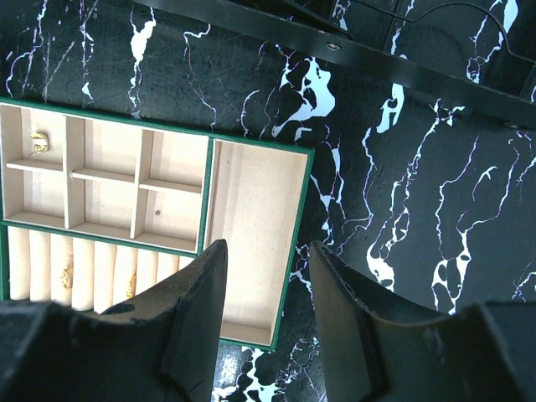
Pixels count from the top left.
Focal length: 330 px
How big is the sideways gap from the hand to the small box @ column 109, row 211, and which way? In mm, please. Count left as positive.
+121
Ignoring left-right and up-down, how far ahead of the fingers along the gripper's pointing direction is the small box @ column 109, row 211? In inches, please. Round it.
3
